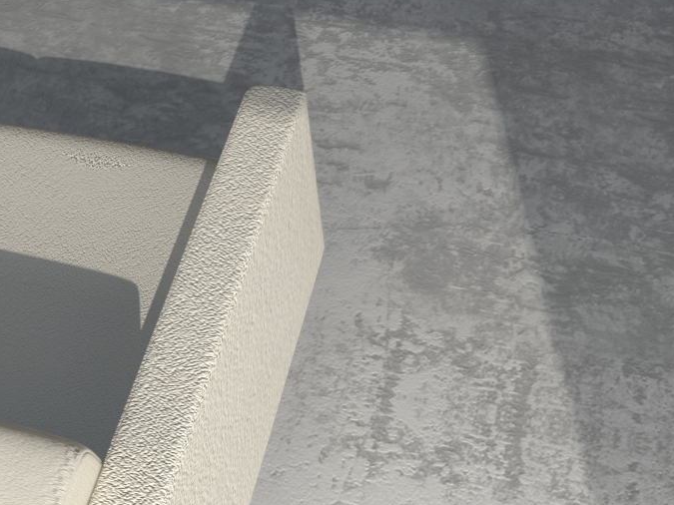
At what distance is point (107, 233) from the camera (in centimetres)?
146

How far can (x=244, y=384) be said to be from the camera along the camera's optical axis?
1259 millimetres

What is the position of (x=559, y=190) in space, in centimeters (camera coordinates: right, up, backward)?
(49, 14, -192)

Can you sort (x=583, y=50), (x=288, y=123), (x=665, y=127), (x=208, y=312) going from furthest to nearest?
(x=583, y=50) → (x=665, y=127) → (x=288, y=123) → (x=208, y=312)

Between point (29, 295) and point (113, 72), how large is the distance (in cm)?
91

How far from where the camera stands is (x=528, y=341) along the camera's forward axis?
1730mm

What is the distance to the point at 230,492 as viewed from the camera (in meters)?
1.29

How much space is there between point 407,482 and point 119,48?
1.27 m

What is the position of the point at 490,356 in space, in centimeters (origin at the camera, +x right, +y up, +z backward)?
(30, -20, -172)

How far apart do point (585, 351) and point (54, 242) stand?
3.27 ft

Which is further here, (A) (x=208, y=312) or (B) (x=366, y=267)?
(B) (x=366, y=267)

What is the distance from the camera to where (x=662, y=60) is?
210 centimetres

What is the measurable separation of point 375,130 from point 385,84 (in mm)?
140

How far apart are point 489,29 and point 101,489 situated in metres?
1.56

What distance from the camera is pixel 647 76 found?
6.81 feet

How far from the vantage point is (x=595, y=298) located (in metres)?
1.77

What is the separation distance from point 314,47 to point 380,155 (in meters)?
0.36

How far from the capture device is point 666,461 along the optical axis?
62.4 inches

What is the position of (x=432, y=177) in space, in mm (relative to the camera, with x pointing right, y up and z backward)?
(212, 166, -1954)

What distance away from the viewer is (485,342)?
5.69 feet

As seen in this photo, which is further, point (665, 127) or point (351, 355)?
point (665, 127)

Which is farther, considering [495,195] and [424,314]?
[495,195]

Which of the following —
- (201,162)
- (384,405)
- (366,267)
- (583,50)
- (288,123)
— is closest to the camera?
(288,123)
